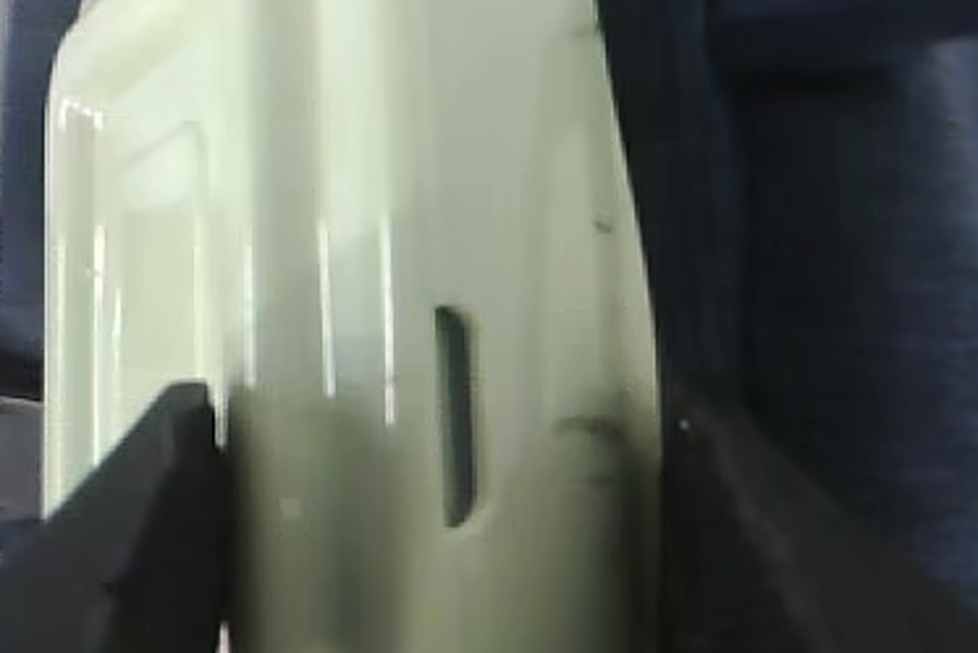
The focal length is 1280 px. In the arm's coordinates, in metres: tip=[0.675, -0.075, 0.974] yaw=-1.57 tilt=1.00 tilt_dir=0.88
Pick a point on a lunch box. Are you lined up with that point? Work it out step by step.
Lunch box: at (365, 142)
Going straight down, the gripper lands at: (436, 469)
Error right in the image ~ 0.015 m, ignoring height (the point only appears left of the landing spot because of the viewpoint)
Error up in the image ~ 0.027 m
Image right, in the arm's axes = (cos(yaw), sin(yaw)) = (cos(-1.57), sin(-1.57)) = (0.001, -1.000)
Image up, in the arm's axes = (-sin(yaw), cos(yaw)) = (1.000, 0.001)
Move = error right * image right + error up * image up = 0.015 * (0.001, -1.000) + 0.027 * (1.000, 0.001) = (0.027, -0.015) m
Target = tip + move = (0.675, -0.075) + (0.027, -0.015) = (0.702, -0.090) m
Length of the move = sqrt(0.027**2 + (-0.015)**2) = 0.031 m
Lined up (within 0.02 m)? 0.031 >= 0.02, so no
